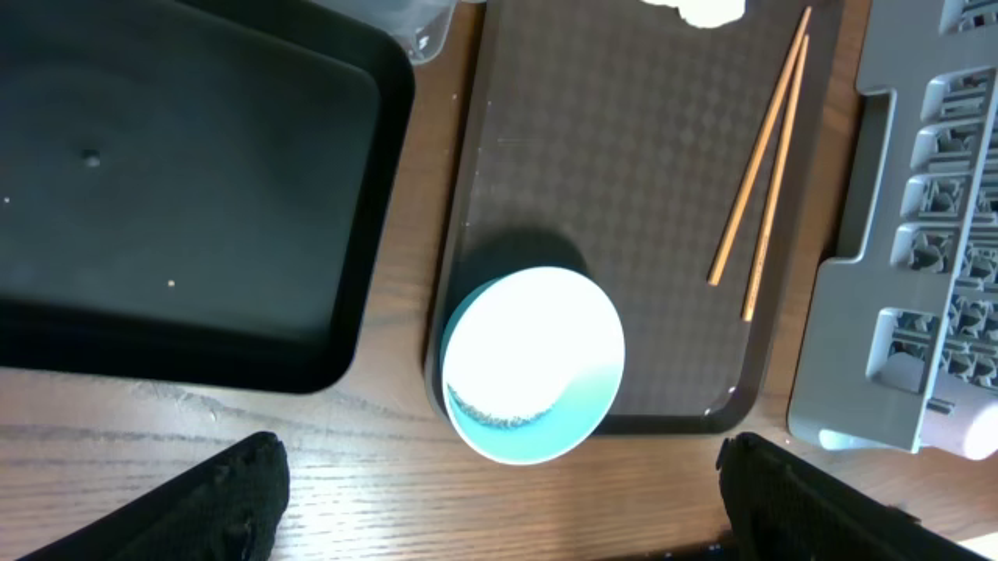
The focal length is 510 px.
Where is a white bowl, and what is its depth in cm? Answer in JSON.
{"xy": [532, 345], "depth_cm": 33.3}
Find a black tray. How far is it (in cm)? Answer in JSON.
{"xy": [621, 95], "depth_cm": 35.0}
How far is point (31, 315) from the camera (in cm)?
23.6
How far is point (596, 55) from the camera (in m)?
0.338
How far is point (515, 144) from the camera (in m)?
0.323
